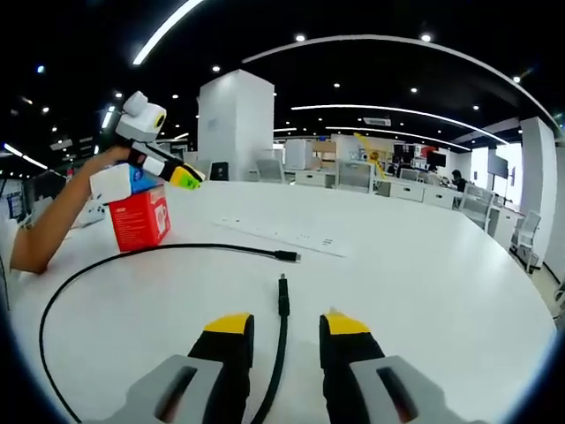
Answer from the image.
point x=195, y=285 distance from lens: 7.3in
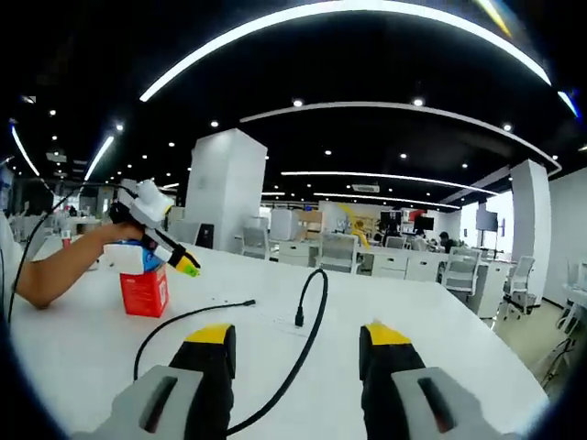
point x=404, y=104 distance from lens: 74.3in
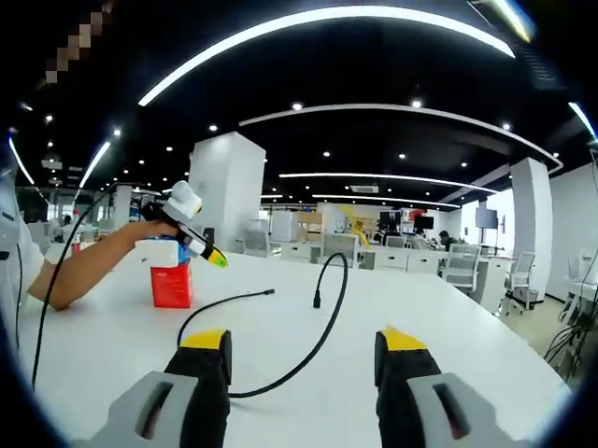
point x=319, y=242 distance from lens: 109.5in
